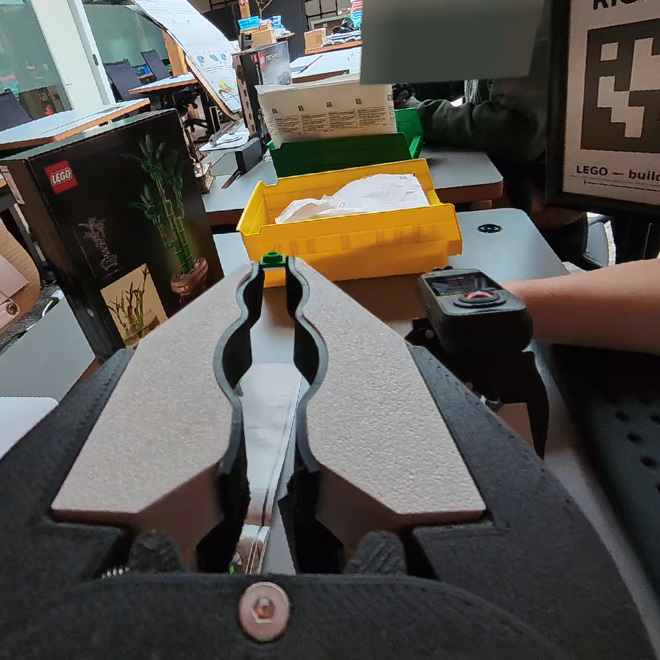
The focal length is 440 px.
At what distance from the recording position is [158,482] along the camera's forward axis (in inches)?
2.64

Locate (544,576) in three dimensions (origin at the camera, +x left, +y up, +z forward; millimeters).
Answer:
(-27, -31, 63)

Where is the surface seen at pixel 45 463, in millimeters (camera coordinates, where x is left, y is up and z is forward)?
(47, -21, 68)

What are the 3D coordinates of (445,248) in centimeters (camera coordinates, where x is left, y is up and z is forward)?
(-14.6, 11.2, 60.3)

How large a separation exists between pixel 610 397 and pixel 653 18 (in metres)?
0.45

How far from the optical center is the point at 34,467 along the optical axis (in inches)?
2.63

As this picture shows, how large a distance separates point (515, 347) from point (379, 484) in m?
0.19

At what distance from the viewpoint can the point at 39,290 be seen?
435 mm

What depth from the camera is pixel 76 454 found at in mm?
70

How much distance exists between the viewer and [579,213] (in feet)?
3.98

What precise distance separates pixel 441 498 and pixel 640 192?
2.359ft

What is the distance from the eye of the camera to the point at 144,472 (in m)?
0.07

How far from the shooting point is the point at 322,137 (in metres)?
0.86

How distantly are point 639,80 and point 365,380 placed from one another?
679 mm

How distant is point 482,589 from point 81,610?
4.8 centimetres

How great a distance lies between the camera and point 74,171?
0.39 meters

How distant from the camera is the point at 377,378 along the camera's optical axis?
90mm
